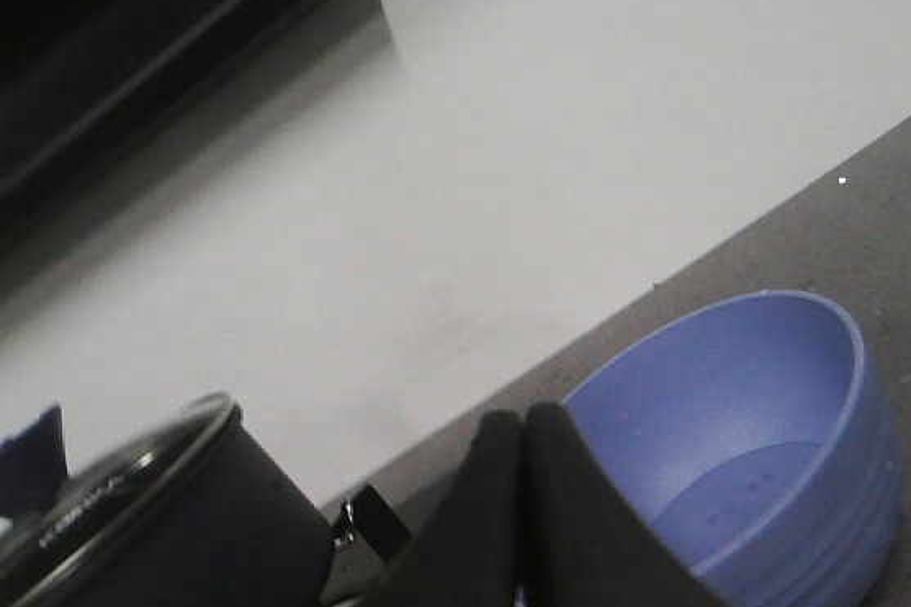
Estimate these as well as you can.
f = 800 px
- The gripper tips — how far from the blue bowl located at (x=740, y=424) (centimeters)? Leave out the unit.
= 25.5
